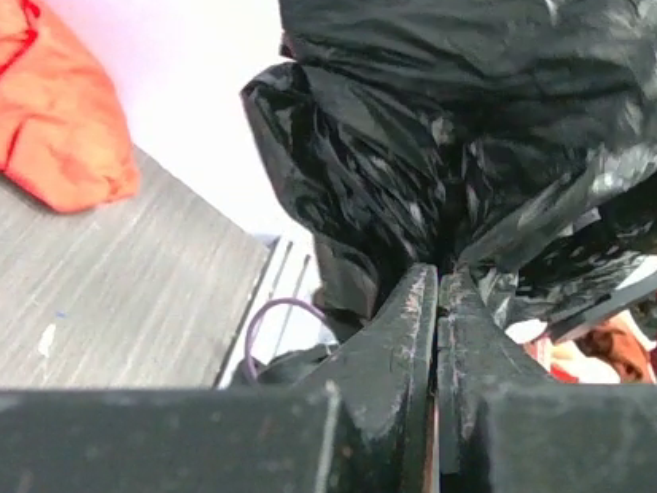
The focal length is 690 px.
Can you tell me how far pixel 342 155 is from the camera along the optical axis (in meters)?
0.18

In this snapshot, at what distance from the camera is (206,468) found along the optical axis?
3.4cm

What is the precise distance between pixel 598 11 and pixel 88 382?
1.898 ft

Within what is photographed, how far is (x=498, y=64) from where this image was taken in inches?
5.85

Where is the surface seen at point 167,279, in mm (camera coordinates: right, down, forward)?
(-162, 32, 756)

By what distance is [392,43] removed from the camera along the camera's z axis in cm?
15.8

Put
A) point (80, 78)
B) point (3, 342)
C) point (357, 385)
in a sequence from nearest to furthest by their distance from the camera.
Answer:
point (357, 385) → point (3, 342) → point (80, 78)

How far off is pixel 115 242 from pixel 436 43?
0.63 meters

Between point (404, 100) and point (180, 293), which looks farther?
point (180, 293)

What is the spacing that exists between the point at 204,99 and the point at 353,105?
0.69 m

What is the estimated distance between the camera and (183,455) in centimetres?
3.4

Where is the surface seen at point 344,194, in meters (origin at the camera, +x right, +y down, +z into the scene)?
(0.005, -0.014, 0.181)

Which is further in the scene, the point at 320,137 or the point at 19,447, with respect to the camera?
the point at 320,137

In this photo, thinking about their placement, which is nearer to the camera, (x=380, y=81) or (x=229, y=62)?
(x=380, y=81)

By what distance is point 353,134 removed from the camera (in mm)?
173

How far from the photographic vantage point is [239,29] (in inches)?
30.44

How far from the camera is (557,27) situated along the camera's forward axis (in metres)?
0.14

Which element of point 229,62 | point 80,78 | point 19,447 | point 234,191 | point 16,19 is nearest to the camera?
point 19,447

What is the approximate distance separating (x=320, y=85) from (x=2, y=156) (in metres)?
0.58

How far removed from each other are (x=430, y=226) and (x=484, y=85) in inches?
1.51

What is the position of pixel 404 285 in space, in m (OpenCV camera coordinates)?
(0.015, 0.007, 0.128)

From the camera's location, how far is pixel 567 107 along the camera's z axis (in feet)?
0.48

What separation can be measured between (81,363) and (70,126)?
23.6 cm
